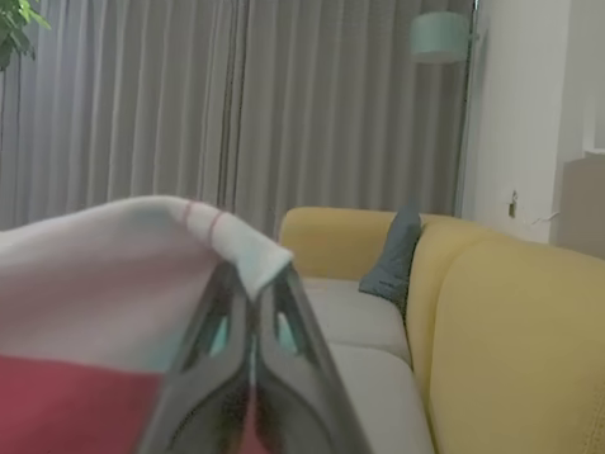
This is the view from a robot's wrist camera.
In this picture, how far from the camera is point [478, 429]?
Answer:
34.1 in
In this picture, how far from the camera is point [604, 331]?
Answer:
24.1 in
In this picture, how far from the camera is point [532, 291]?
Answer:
34.4 in
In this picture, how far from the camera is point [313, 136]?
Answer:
155.5 in
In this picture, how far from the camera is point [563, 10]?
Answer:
74.7 in
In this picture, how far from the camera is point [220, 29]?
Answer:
156.7 in
